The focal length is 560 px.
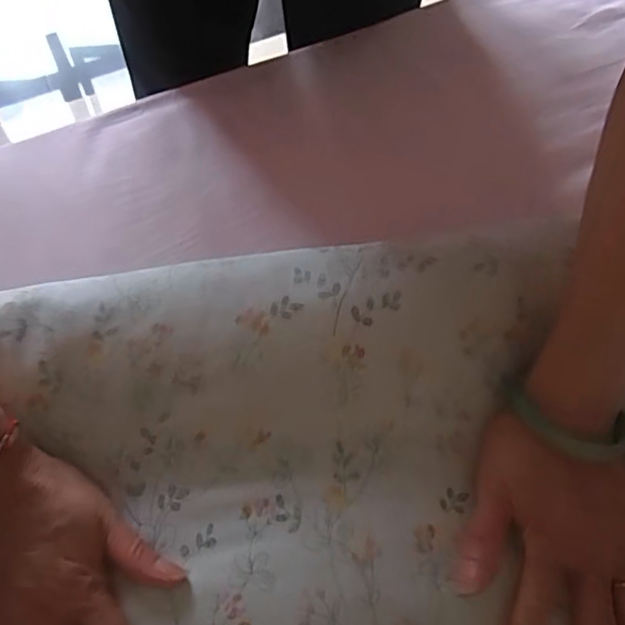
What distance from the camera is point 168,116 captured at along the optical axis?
0.516m

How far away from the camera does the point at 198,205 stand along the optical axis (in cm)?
46.9

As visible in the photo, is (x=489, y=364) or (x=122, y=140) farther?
(x=122, y=140)

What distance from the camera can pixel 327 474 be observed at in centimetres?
34.1

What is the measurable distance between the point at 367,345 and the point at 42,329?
0.653 ft

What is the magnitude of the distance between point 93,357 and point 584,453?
293mm

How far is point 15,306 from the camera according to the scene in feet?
1.112

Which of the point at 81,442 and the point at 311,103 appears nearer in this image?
the point at 81,442

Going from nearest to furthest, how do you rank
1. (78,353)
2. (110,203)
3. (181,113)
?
(78,353) < (110,203) < (181,113)

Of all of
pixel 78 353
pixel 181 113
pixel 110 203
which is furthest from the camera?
pixel 181 113

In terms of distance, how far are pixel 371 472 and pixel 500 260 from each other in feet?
0.508

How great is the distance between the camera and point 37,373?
12.94 inches

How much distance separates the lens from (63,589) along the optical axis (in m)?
0.288

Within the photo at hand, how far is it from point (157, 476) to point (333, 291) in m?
0.156

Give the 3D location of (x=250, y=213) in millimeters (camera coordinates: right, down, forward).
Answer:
(-55, -83, 466)

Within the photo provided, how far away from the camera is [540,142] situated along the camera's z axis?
505 mm

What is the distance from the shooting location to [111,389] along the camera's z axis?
332mm

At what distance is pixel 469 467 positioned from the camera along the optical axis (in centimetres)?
35.6

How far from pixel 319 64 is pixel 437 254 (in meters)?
0.297

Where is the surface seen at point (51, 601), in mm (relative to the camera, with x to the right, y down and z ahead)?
(-138, 151, 285)

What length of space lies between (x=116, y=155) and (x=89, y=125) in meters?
0.048

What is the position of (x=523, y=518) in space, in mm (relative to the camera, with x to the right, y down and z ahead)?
(115, 115, 332)

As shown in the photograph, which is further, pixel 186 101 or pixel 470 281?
pixel 186 101
